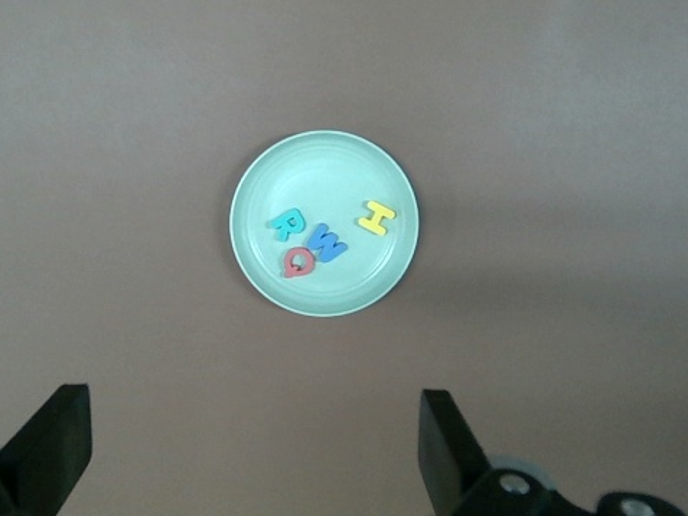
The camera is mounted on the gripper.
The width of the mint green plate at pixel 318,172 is 20.0 cm.
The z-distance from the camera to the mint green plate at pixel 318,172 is 60.9 cm.
